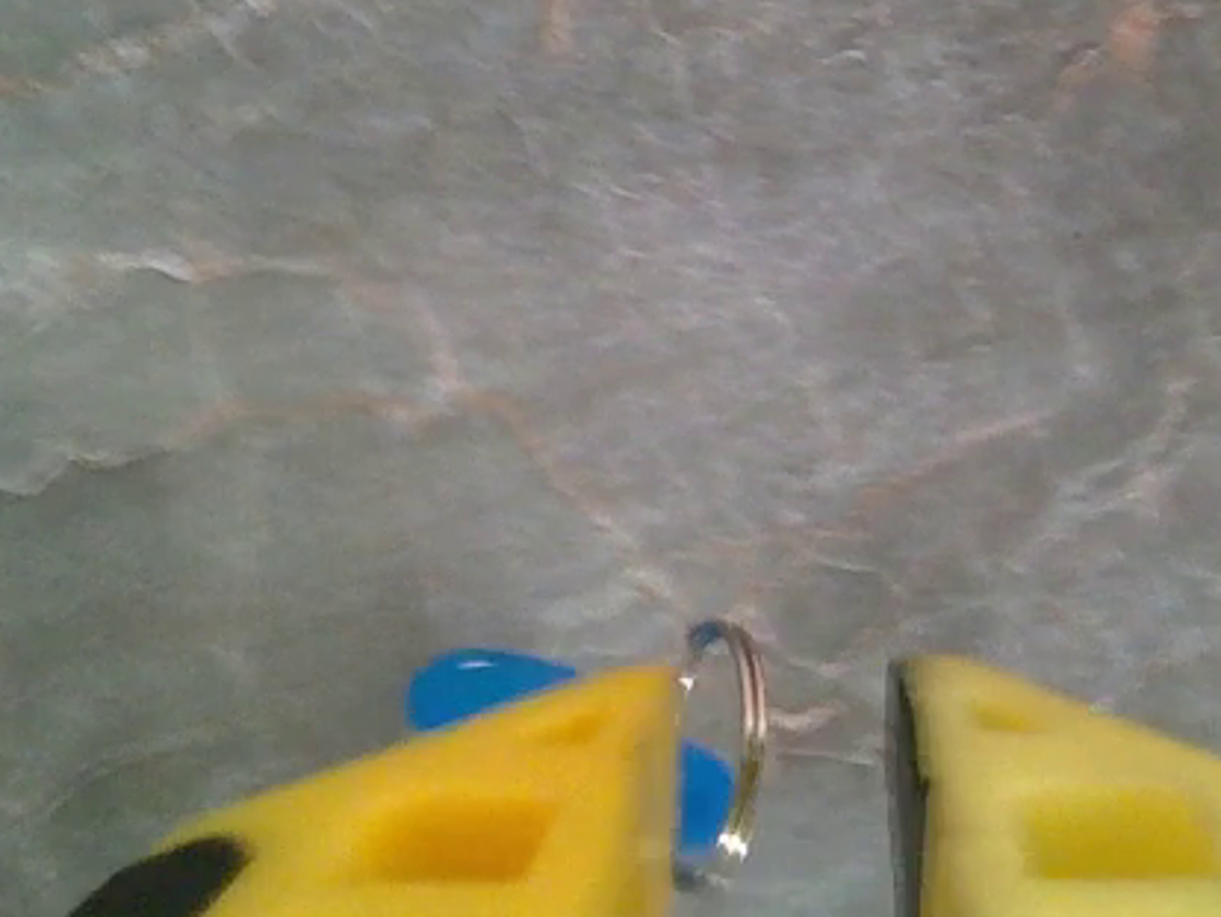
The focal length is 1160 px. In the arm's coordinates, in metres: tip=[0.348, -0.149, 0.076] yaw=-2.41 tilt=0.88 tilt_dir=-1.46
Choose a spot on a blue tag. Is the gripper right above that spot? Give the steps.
Blue tag: pixel (464, 685)
Where the gripper would land: (503, 665)
Gap right in the picture ~ -0.007 m
Gap up in the picture ~ -0.002 m
Picture right, in the arm's axes = (cos(yaw), sin(yaw)) = (cos(-2.41), sin(-2.41)) = (-0.744, -0.668)
Picture up, in the arm's axes = (-sin(yaw), cos(yaw)) = (0.668, -0.744)
Move = gap right * picture right + gap up * picture up = -0.007 * (-0.744, -0.668) + (-0.002) * (0.668, -0.744) = (0.004, 0.006) m
Goal = tip + move = (0.348, -0.149) + (0.004, 0.006) = (0.352, -0.143) m
Length of the move = sqrt(0.004**2 + 0.006**2) = 0.007 m
Lined up (within 0.02 m)? 0.007 < 0.02, so yes
